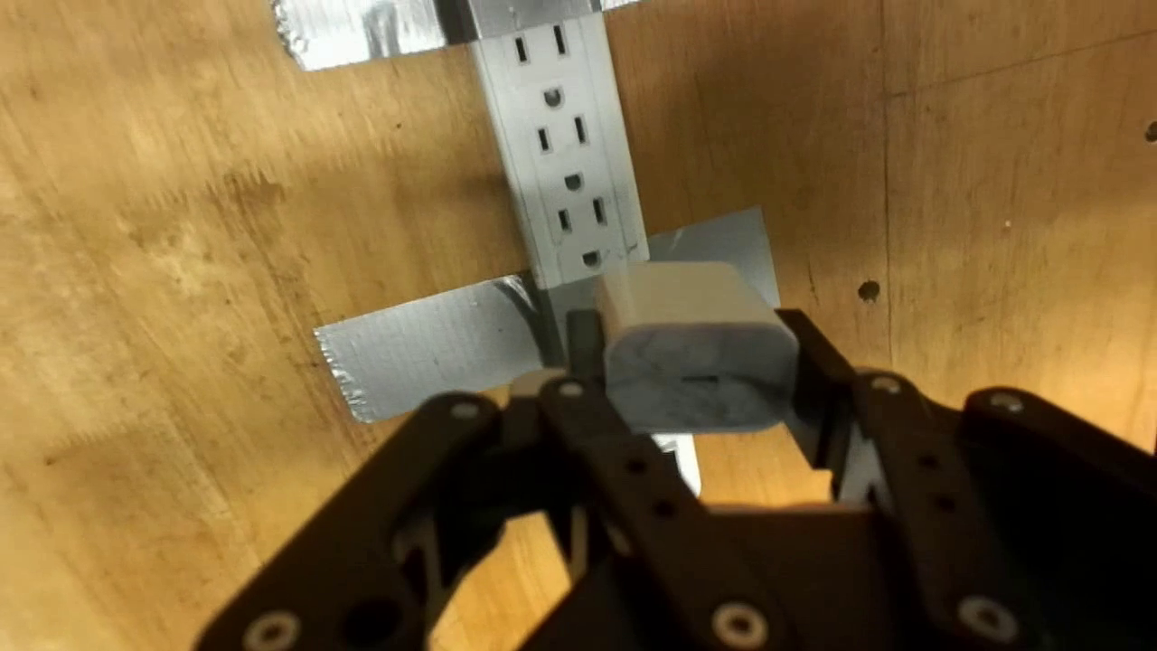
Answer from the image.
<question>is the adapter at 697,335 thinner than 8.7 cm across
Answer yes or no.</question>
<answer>yes</answer>
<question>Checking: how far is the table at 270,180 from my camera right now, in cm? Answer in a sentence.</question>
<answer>The estimated depth of the table at 270,180 from the camera is 24.6 cm.</answer>
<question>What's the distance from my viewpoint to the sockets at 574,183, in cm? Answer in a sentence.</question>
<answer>The sockets at 574,183 sits 23.8 cm from the camera.</answer>
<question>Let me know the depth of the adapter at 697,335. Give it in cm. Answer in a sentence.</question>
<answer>The adapter at 697,335 has a depth from the camera of 14.6 cm.</answer>
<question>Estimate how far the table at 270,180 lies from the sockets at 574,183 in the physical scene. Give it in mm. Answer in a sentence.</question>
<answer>As the crow flies, the sockets at 574,183 to the table at 270,180 is 113 mm.</answer>
